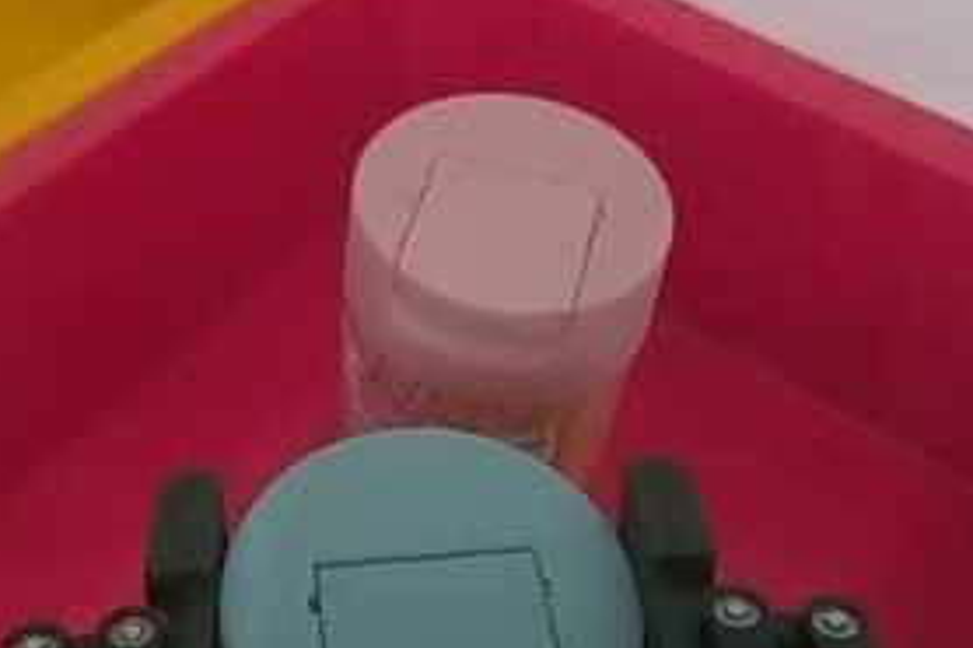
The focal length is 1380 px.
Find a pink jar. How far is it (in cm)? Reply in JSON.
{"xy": [509, 215], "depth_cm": 20.5}
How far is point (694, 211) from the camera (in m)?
0.28
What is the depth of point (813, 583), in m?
0.25
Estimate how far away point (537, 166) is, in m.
0.21
